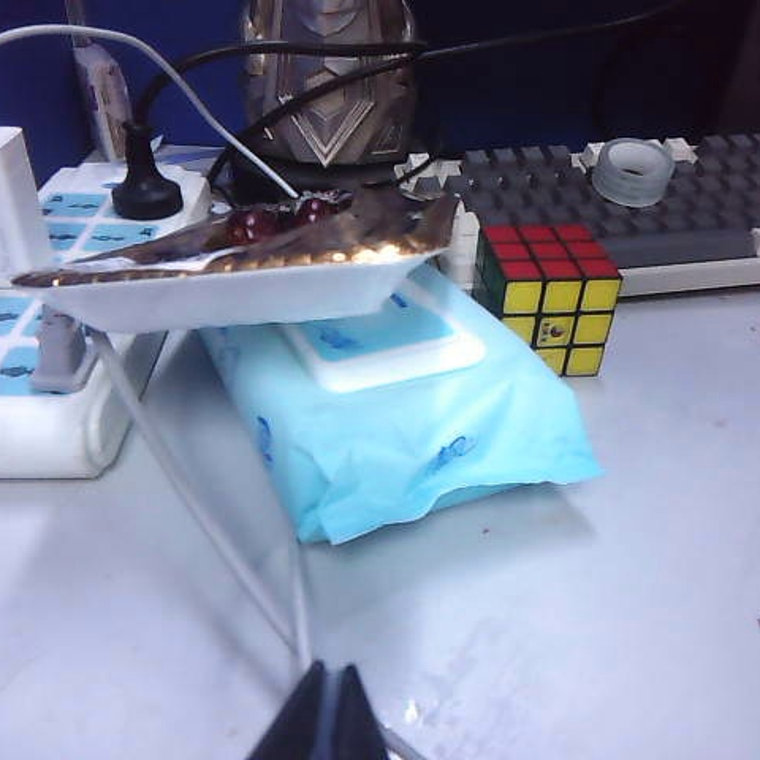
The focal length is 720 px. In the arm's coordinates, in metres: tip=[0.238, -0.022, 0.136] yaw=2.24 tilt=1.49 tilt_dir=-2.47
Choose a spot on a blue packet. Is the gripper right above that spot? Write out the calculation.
Blue packet: at (366, 459)
Spot straight below the gripper: below the picture
Gap right in the picture ≈ -0.003 m
Gap up in the picture ≈ 0.126 m
Picture right, in the arm's axes = (cos(yaw), sin(yaw)) = (cos(2.24), sin(2.24)) = (-0.620, 0.784)
Picture up, in the arm's axes = (-sin(yaw), cos(yaw)) = (-0.784, -0.620)
Move = gap right × picture right + gap up × picture up = -0.003 × (-0.620, 0.784) + 0.126 × (-0.784, -0.620) = (-0.097, -0.080) m
Target = tip + move = (0.238, -0.022) + (-0.097, -0.080) = (0.141, -0.102) m
Distance to move = √((-0.097)² + (-0.080)²) = 0.126 m
Lined up (within 0.02 m)? 0.126 ≥ 0.02, so no
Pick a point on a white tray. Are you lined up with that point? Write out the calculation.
White tray: at (317, 292)
Spot straight below the gripper: below the picture
Gap right in the picture ≈ -0.017 m
Gap up in the picture ≈ 0.137 m
Picture right, in the arm's axes = (cos(yaw), sin(yaw)) = (cos(2.24), sin(2.24)) = (-0.620, 0.784)
Picture up, in the arm's axes = (-sin(yaw), cos(yaw)) = (-0.784, -0.620)
Move = gap right × picture right + gap up × picture up = -0.017 × (-0.620, 0.784) + 0.137 × (-0.784, -0.620) = (-0.097, -0.098) m
Target = tip + move = (0.238, -0.022) + (-0.097, -0.098) = (0.141, -0.120) m
Distance to move = √((-0.097)² + (-0.098)²) = 0.138 m
Lined up (within 0.02 m)? 0.138 ≥ 0.02, so no
